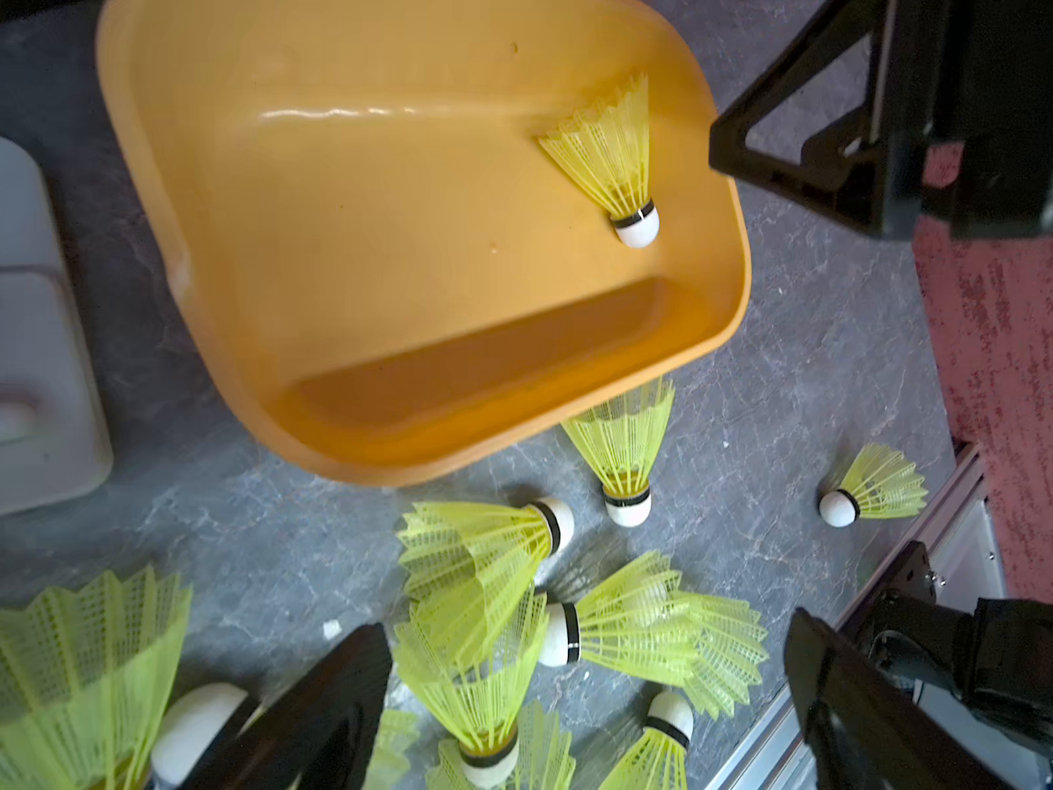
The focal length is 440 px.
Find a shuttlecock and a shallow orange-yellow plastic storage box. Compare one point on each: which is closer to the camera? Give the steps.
Shuttlecock: pixel (881, 489), depth ≈ 37.0 cm
Shallow orange-yellow plastic storage box: pixel (416, 300), depth ≈ 21.1 cm
Comparison: 21.1 < 37.0
Answer: shallow orange-yellow plastic storage box
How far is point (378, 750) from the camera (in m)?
0.160
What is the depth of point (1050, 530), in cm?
55.6
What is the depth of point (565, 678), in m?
0.246
